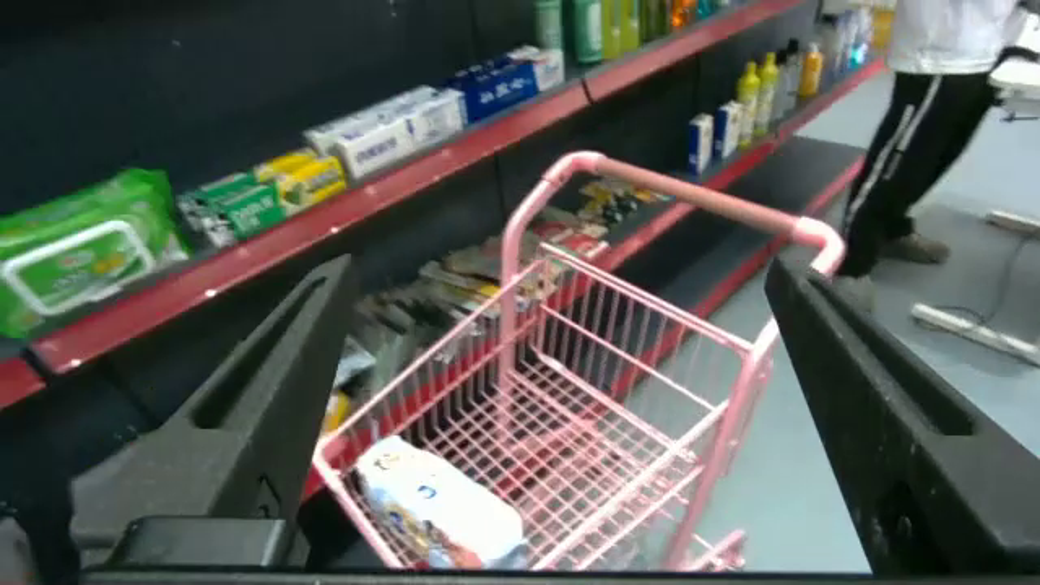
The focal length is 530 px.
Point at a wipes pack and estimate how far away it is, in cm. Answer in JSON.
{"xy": [460, 527], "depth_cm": 56.5}
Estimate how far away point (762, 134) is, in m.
1.514
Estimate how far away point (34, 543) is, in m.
0.874
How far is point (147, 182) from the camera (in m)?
0.597
